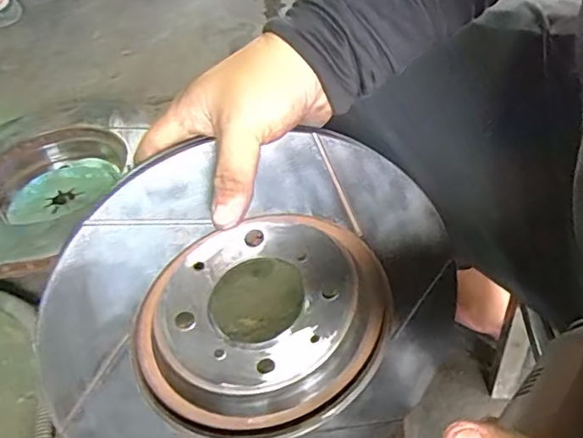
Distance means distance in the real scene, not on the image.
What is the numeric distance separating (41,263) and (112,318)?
0.832 feet

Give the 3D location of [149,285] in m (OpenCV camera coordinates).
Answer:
(-0.078, 0.035, 0.320)

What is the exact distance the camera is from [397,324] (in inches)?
14.68

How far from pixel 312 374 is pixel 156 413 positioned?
11.3cm

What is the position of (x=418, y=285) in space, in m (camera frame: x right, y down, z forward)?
(0.085, 0.043, 0.365)

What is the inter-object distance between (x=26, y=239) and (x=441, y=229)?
1.298 feet

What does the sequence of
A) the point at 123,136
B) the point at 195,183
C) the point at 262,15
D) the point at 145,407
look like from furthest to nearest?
the point at 262,15 > the point at 123,136 > the point at 145,407 > the point at 195,183

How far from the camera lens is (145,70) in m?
0.863

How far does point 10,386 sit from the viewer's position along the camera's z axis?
496 mm

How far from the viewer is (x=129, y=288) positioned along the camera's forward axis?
0.322m

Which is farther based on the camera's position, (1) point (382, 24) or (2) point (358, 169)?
(2) point (358, 169)

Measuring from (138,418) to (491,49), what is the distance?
342 mm

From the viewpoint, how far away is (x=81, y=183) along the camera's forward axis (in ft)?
2.167

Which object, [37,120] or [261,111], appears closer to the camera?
[261,111]

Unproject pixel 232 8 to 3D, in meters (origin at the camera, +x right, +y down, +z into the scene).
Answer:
(-0.106, -0.384, 0.978)

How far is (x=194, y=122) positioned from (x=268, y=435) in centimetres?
22.0

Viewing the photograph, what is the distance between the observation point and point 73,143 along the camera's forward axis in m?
0.690

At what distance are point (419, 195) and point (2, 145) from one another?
534 mm

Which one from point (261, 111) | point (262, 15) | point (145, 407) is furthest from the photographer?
point (262, 15)

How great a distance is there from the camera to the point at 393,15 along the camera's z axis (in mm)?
290

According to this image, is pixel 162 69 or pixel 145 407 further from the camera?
pixel 162 69

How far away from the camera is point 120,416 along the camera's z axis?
349 mm

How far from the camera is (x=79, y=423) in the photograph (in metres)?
0.342
